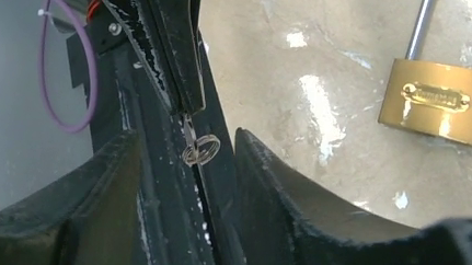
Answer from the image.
Prompt: Is a right pan the correct fix for the padlock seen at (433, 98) being off-centre?
Response: yes

Prompt: Measuring the gap starting at the padlock and ending at the gripper, which direction would the ruler point, from the camera's view, left or right?
Response: left

